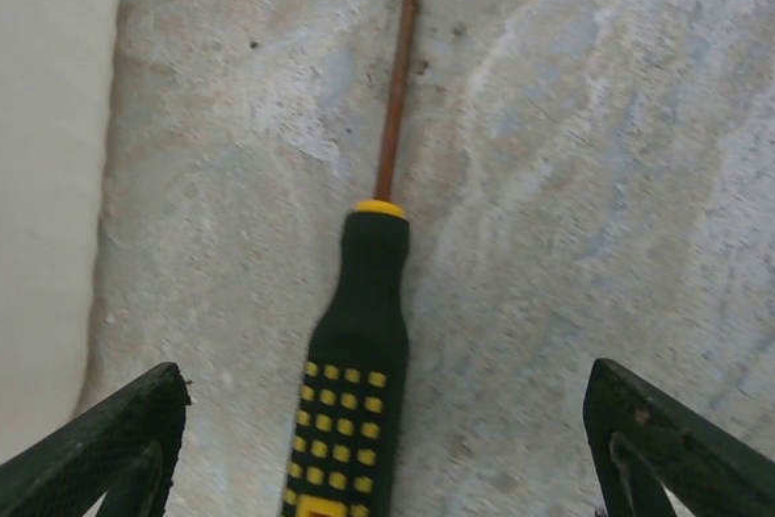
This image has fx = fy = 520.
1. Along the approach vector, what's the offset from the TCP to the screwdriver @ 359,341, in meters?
0.025 meters along the approach axis.
